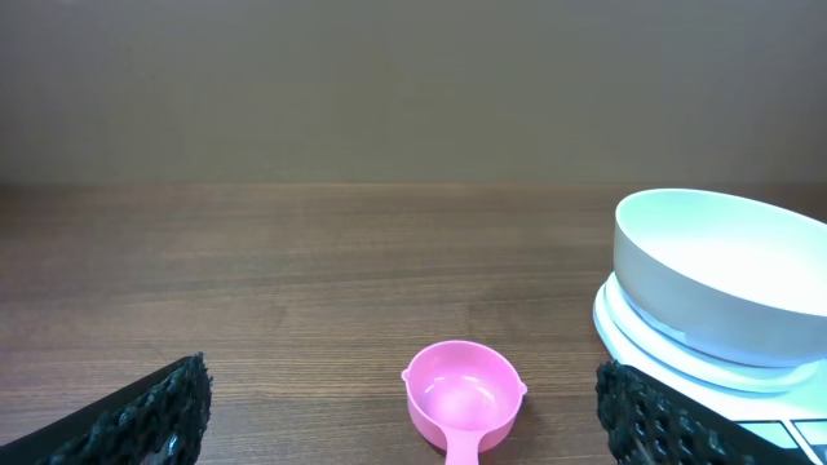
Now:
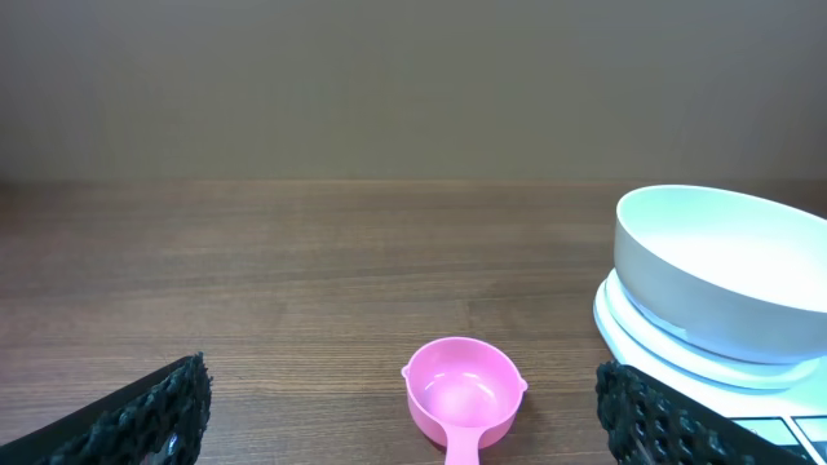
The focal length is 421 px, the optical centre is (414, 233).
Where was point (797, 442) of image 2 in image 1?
[797, 445]
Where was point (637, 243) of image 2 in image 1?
[636, 247]
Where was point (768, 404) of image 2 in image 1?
[767, 408]
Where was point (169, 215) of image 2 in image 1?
[170, 218]
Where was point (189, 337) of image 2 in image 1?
[189, 341]
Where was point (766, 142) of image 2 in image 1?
[765, 146]
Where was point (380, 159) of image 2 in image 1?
[380, 163]
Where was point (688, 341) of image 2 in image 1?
[687, 344]
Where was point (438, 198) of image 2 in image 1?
[438, 201]
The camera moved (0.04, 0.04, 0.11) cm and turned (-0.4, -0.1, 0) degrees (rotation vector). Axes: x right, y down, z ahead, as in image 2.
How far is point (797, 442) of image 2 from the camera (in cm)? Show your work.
In image 1: (797, 445)
Lens distortion: small
With the camera's turn undone = (797, 445) rotated by (0.4, 0.1, 0) degrees = (797, 442)
Parallax in x = 797 - 797 = 0 px, too small to triangulate
Estimated depth ~ 24.6 cm
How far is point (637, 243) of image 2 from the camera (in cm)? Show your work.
In image 1: (636, 247)
Lens distortion: small
With the camera's turn undone = (636, 247) rotated by (0.4, 0.1, 0) degrees = (637, 244)
Parallax in y = 244 - 243 = 1 px, too small to triangulate
Estimated depth ~ 27.9 cm
